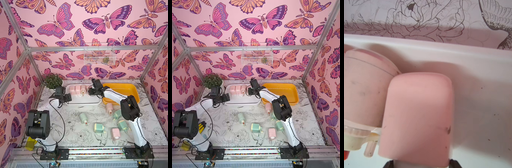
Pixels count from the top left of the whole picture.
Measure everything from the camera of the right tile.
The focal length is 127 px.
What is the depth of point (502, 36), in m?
0.172
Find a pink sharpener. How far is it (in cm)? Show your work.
Position in the image: (415, 114)
Edges: (382, 125), (451, 133)
Apparent size = √((451 - 382)² + (133 - 125)²) = 69 px
True size ≈ 4.7 cm
Depth = focal length × true size / apparent size = 127 × 4.7 / 69 = 8.7 cm
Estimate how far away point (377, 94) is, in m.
0.103
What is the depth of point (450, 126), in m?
0.084
